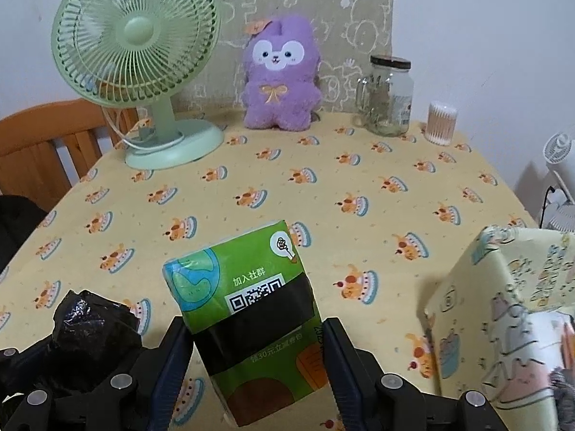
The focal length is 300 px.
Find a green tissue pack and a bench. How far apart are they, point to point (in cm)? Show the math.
Green tissue pack: pixel (254, 317), depth: about 10.7 cm
Bench: pixel (354, 188), depth: about 33.9 cm
Difference across the image: about 15.6 cm
Depth difference = 33.9 - 10.7 = 23.2 cm
Total distance = sqrt(difference across the image^2 + depth difference^2) = sqrt(15.6^2 + 23.2^2) = 28.0 cm
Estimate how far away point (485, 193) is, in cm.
32.1
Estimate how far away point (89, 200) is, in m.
0.38
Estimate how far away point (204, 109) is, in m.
0.58
